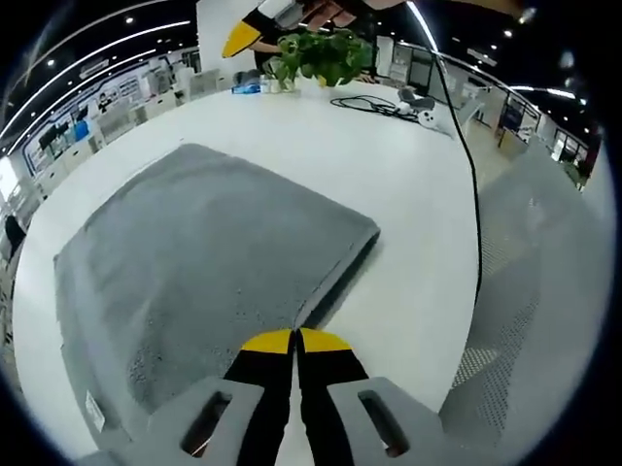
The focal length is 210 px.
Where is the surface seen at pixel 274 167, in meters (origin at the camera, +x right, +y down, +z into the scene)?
(-0.044, -0.101, 0.284)

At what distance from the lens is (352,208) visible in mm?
228

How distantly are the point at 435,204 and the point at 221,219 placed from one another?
0.271 m

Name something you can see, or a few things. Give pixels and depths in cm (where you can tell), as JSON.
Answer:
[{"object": "white table", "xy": [389, 155], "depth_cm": 32.5}, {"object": "black cable", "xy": [475, 194]}, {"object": "small white label", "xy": [94, 413]}, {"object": "grey towel", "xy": [204, 262], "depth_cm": 16.5}, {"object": "mesh chair", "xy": [544, 291]}, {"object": "potted plant", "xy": [321, 53]}]

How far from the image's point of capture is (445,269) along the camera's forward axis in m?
0.173

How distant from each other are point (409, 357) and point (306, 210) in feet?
0.542

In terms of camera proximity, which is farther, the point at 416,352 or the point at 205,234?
the point at 205,234

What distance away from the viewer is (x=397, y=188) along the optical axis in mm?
258

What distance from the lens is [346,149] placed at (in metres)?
0.328

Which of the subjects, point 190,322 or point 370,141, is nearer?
point 190,322

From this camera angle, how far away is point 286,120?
435 millimetres

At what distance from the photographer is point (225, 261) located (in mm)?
166

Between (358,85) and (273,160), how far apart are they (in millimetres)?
1203

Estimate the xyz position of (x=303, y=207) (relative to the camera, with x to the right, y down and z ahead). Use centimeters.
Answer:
(-0.2, -3.1, 21.0)

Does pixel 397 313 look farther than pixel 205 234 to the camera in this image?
No

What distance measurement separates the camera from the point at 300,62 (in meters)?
0.514

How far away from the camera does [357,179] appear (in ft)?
0.879

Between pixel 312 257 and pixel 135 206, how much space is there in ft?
0.850
